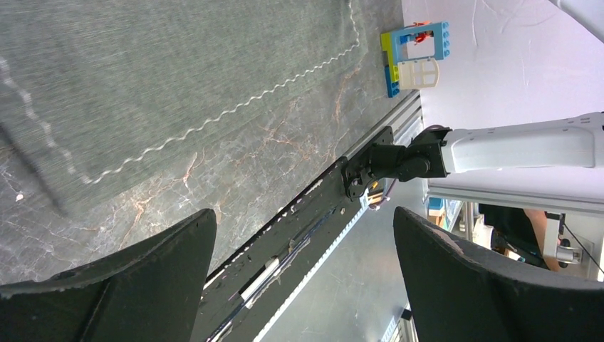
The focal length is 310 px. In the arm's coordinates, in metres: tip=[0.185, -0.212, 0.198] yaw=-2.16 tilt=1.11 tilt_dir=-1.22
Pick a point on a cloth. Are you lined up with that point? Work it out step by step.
Cloth: at (139, 76)
Going straight down, the gripper lands at: (138, 183)
Gap right in the image ≈ 0.003 m
Gap up in the image ≈ 0.093 m
Image right, in the arm's axes = (cos(yaw), sin(yaw)) = (cos(-2.16), sin(-2.16)) = (-0.556, -0.831)
Image up, in the arm's axes = (-sin(yaw), cos(yaw)) = (0.831, -0.556)
Move = gap right · image right + gap up · image up = 0.003 · (-0.556, -0.831) + 0.093 · (0.831, -0.556) = (0.076, -0.054) m
Target = tip + move = (0.185, -0.212) + (0.076, -0.054) = (0.261, -0.266) m
Distance to move = √(0.076² + (-0.054)²) = 0.093 m
Lined up (within 0.02 m)? 0.093 ≥ 0.02, so no
